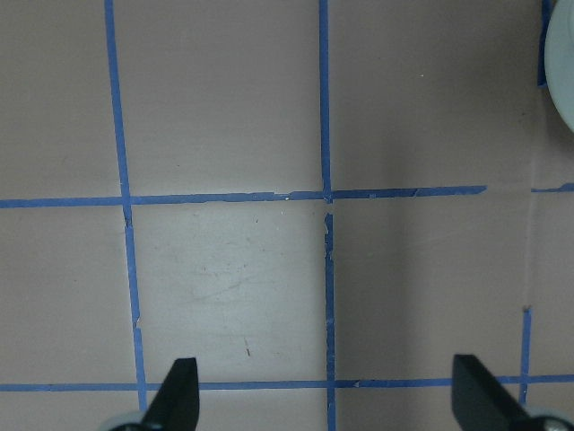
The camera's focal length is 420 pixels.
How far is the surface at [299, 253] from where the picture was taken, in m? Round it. Close to 0.50 m.
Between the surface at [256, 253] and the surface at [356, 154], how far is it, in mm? Close to 165 mm.
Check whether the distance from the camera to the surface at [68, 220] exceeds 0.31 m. yes
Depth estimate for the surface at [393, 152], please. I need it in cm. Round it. Looks like 48 cm.
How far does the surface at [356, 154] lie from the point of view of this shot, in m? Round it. Close to 0.48 m.
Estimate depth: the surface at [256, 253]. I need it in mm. It's about 500 mm away.
